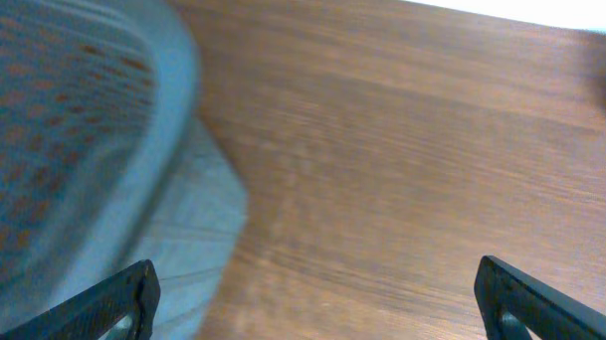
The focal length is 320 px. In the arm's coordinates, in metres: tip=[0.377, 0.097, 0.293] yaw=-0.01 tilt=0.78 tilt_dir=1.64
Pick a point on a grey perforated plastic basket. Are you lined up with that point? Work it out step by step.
Grey perforated plastic basket: pixel (122, 194)
Spot straight below the gripper: (338, 271)
Offset right in the picture ≈ -0.083 m
Offset up in the picture ≈ 0.030 m
Picture right, in the arm's axes = (cos(yaw), sin(yaw)) = (cos(-0.01), sin(-0.01)) = (1.000, -0.010)
Picture up, in the arm's axes = (-sin(yaw), cos(yaw)) = (0.010, 1.000)
Move = offset right × picture right + offset up × picture up = -0.083 × (1.000, -0.010) + 0.030 × (0.010, 1.000) = (-0.083, 0.031) m
Target = tip + move = (0.377, 0.097) + (-0.083, 0.031) = (0.294, 0.128) m
Length of the move = √((-0.083)² + 0.031²) = 0.089 m
Lined up (within 0.02 m)? 0.089 ≥ 0.02, so no
